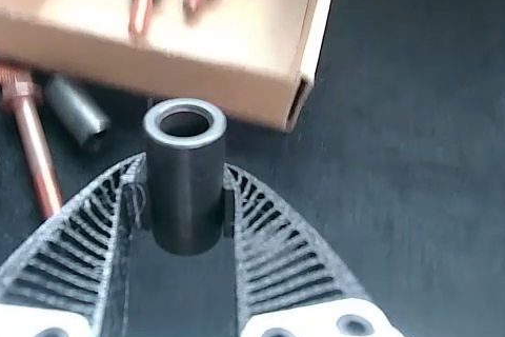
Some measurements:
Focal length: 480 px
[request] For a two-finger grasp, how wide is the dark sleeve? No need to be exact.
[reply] 2 centimetres
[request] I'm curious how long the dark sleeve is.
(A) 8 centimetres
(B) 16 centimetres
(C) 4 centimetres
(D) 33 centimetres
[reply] (C) 4 centimetres
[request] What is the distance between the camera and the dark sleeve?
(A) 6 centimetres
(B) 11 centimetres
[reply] (B) 11 centimetres
